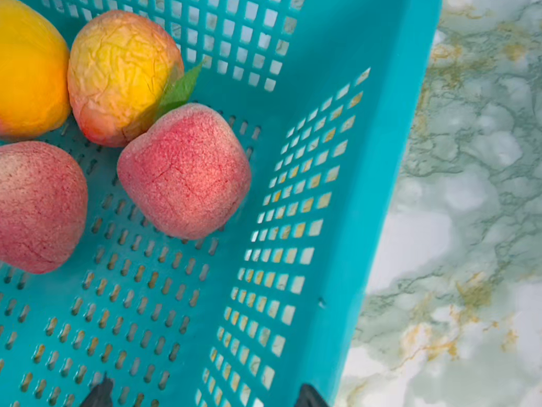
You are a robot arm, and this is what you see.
<question>In this picture, how far from the camera is pixel 142,199? Roughly is fine. Reply in plain English.</question>
<answer>Pixel 142,199 has a depth from the camera of 7 inches.</answer>
<question>Tell me the distance from the camera to the basket at pixel 383,72. Roughly is fine. Reply in plain English.</question>
<answer>From where the picture was taken, the basket at pixel 383,72 is about 6 inches away.</answer>
<question>What's the z-distance of the pink peach at pixel 20,206 from the camera? Roughly is fine. Reply in plain English.</question>
<answer>Measured from the camera, the pink peach at pixel 20,206 is 6 inches away.</answer>
<question>Depth of pixel 507,310 from the viewer? Roughly is fine. Reply in plain English.</question>
<answer>Pixel 507,310 is at a depth of 10 inches.</answer>
<question>Find the distance between pixel 279,204 and the camera. Roughly is fine. Reply in plain English.</question>
<answer>In camera coordinates, pixel 279,204 has a depth of 8 inches.</answer>
<question>Tell me how far into the scene pixel 153,105 sits, measured from the camera. Roughly is fine. Reply in plain English.</question>
<answer>Pixel 153,105 has a depth from the camera of 7 inches.</answer>
